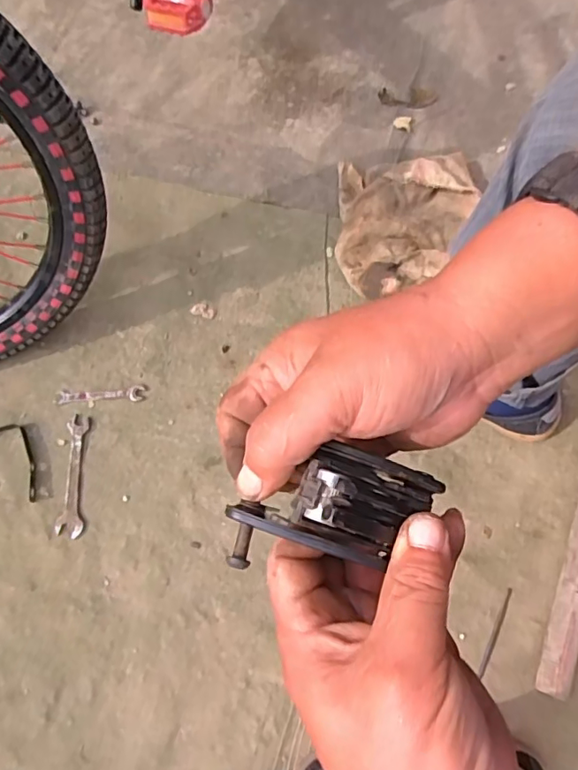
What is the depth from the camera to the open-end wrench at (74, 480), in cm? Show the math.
Edges: (84, 415), (69, 537)
Real size across the view ≈ 15.6 cm
Apparent size = √((84 - 69)² + (537 - 415)²) = 123 px
Focal length ≈ 530 px
Depth = focal length · real size / apparent size = 530 · 15.6 / 123 = 67.2 cm
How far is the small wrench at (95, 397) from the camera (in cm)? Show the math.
Edges: (56, 399), (148, 392)
Real size across the view ≈ 12.2 cm
Apparent size = √((148 - 56)² + (399 - 392)²) = 92 px
Depth = focal length · real size / apparent size = 530 · 12.2 / 92 = 70.3 cm
